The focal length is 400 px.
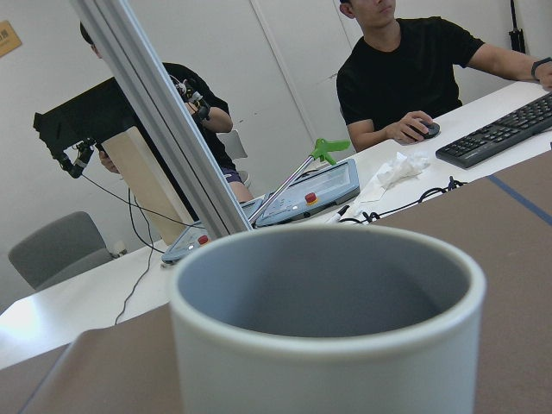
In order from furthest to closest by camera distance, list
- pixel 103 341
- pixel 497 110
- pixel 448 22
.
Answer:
pixel 448 22 > pixel 497 110 > pixel 103 341

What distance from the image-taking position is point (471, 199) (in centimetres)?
57.6

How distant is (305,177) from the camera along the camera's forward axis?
1235 millimetres

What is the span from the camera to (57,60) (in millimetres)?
2341

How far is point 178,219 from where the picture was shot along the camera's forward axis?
1.315 m

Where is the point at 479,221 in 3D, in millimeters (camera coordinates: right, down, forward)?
(266, 21, 525)

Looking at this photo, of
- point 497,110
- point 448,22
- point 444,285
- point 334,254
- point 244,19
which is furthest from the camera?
point 244,19

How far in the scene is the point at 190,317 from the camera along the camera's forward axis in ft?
0.299

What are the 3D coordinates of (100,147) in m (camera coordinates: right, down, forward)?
(-0.563, -0.184, 1.271)

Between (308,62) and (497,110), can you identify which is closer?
(497,110)

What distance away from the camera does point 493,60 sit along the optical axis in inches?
51.30

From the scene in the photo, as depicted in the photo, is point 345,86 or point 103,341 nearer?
point 103,341

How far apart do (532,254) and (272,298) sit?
1.313 feet

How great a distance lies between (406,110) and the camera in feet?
4.783

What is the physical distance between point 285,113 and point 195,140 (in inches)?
76.73

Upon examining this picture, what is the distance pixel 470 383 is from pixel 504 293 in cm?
35.8

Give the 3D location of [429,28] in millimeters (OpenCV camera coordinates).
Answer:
(539, -627, 1406)

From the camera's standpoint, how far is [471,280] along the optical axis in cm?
10.7

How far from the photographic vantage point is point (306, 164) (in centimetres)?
117.3

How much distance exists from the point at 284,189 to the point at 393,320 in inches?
39.49

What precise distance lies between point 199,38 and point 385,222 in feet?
6.690

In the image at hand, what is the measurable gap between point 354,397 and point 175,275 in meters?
0.059

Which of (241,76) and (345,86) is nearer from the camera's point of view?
(345,86)
